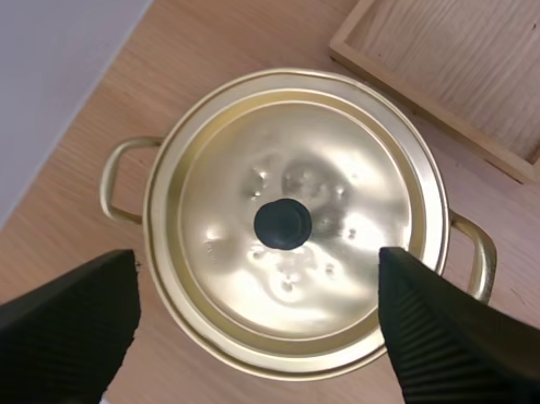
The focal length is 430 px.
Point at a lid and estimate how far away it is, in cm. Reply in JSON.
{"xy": [293, 173], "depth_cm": 23.3}
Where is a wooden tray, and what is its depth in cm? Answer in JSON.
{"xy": [495, 23], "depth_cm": 28.5}
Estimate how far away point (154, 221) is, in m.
0.246
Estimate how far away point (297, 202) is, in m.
0.222
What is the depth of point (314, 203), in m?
0.229
